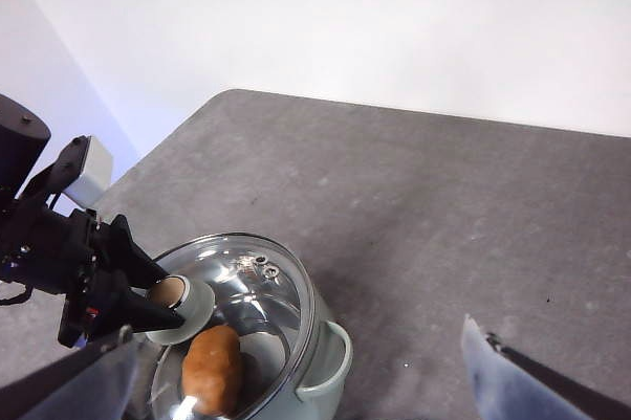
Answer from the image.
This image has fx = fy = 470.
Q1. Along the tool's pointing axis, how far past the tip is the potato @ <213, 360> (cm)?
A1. 27.6

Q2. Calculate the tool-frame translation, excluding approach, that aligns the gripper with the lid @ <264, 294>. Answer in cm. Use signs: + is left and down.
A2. (+4.3, +16.6)

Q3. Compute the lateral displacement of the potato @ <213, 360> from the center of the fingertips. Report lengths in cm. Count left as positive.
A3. +8.8

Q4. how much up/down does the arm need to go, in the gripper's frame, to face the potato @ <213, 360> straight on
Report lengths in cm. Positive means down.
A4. +19.7

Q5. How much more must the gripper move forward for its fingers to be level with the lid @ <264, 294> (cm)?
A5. 35.6

